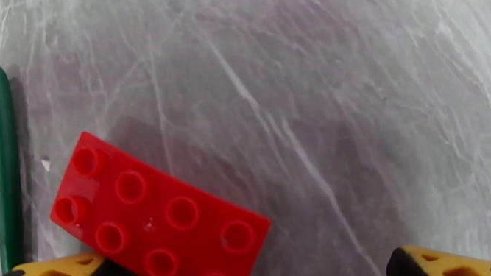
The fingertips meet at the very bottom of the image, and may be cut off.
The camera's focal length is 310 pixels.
Lining my fingers up with the red brick at (160, 220) takes a sideways move of 28 millimeters left.
Seen from the wrist camera, the red brick at (160, 220) sits off the gripper axis vertically, at 26 millimeters up.
The z-distance from the camera to the red brick at (160, 220) is 75 millimeters.
